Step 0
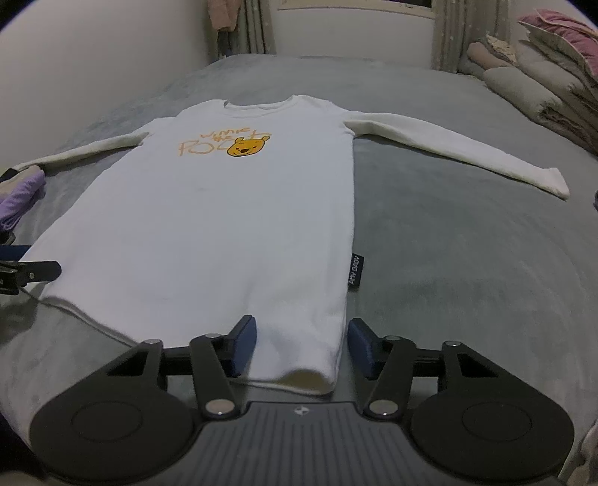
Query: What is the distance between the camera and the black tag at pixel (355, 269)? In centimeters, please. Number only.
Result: 18.2
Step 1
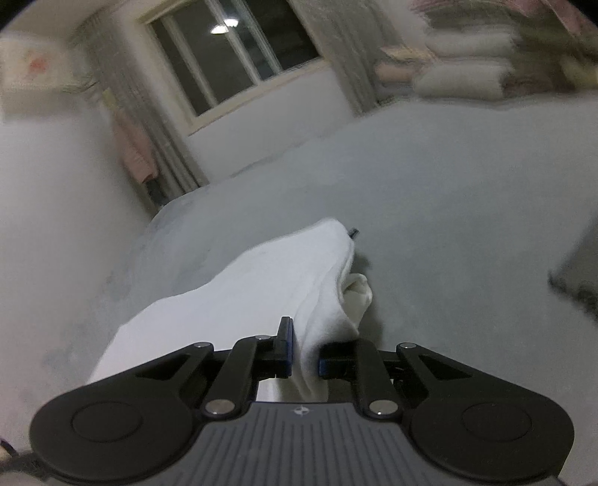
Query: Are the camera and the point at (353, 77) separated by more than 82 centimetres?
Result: yes
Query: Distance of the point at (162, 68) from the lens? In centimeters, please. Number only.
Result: 188.0
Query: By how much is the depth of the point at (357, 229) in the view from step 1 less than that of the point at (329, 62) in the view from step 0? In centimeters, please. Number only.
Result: 64.1
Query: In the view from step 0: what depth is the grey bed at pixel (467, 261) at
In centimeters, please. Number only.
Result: 18.6
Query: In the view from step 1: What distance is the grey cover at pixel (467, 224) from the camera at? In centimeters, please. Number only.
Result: 23.8
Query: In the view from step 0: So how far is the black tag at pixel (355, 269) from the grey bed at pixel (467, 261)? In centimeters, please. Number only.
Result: 9.0
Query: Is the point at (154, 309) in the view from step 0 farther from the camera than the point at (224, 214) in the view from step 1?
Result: no
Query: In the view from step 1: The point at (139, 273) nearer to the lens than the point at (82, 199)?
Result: yes
